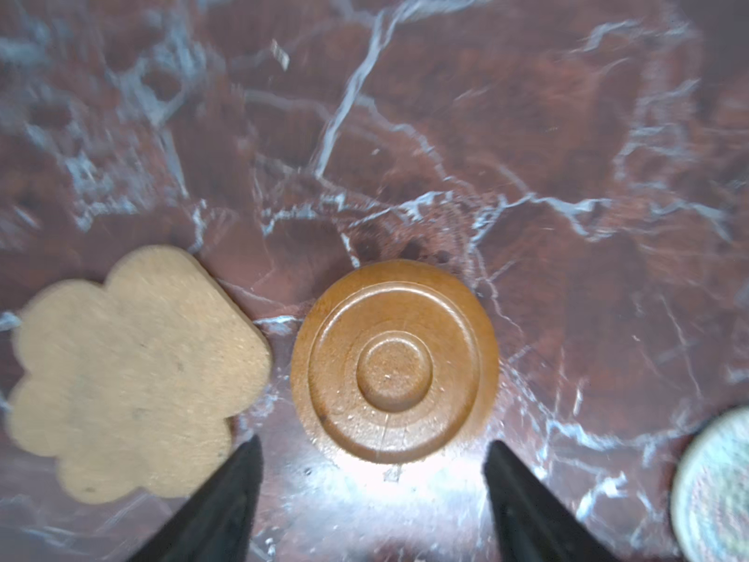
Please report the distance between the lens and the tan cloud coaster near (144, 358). 15.8 centimeters.
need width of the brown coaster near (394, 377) 10.7 centimeters.
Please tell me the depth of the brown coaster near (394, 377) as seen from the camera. 17.0 centimeters.
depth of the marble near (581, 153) 17.2 centimeters.
